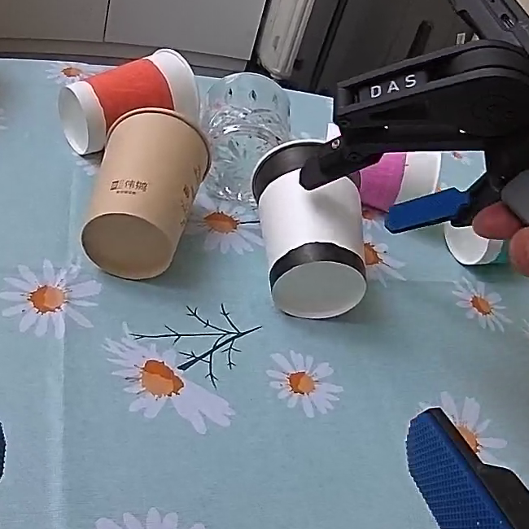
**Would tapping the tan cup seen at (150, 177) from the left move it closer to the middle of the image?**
yes

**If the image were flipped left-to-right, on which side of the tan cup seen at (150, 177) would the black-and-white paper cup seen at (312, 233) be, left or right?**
left

